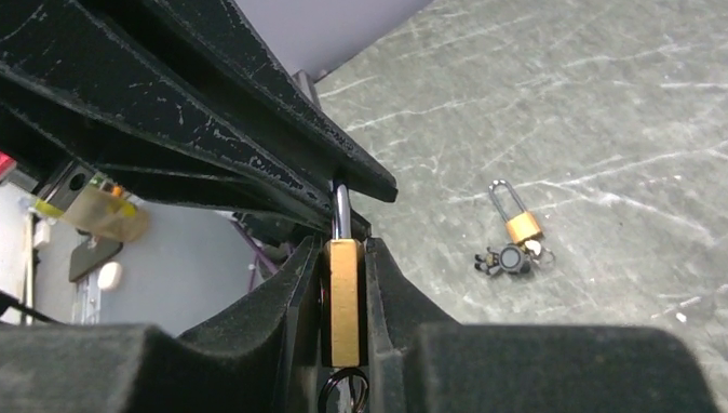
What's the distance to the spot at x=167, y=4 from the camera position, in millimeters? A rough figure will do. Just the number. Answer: 101
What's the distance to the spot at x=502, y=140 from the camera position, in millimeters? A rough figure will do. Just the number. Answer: 536
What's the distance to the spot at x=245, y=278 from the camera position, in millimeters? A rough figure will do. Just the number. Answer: 660
